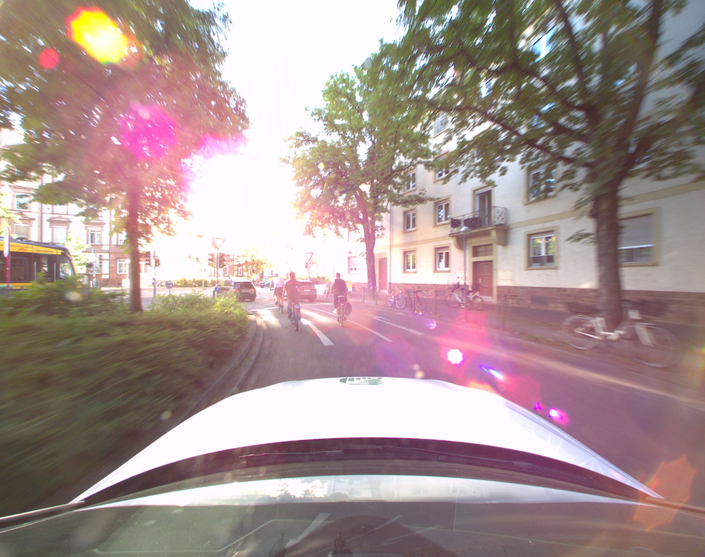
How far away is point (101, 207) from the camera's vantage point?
8275mm

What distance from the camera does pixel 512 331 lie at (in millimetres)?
7303

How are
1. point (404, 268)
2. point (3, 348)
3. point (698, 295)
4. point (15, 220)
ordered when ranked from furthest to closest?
point (15, 220)
point (404, 268)
point (698, 295)
point (3, 348)

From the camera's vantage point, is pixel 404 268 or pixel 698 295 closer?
pixel 698 295

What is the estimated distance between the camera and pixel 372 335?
279 inches

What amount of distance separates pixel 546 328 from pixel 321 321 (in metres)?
6.96

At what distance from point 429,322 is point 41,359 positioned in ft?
28.8

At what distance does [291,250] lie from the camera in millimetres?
64436

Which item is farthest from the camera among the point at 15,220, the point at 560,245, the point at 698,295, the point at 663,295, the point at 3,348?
the point at 15,220

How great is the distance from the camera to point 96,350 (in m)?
2.75

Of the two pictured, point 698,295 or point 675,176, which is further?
point 698,295

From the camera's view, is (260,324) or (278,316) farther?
(278,316)

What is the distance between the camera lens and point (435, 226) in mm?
17648

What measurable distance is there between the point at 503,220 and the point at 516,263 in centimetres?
230

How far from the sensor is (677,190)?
769cm

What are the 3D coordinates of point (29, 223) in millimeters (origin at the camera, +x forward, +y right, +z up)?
(31550, -39209, 6365)

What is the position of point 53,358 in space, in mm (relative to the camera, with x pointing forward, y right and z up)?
(2746, -3159, -835)

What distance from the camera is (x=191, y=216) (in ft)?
27.9

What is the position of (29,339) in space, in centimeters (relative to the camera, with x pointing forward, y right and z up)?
(322, -401, -76)

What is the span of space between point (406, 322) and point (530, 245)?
7537mm

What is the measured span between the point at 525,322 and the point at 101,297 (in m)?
11.8

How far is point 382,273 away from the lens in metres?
23.2

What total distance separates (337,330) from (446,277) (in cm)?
1121
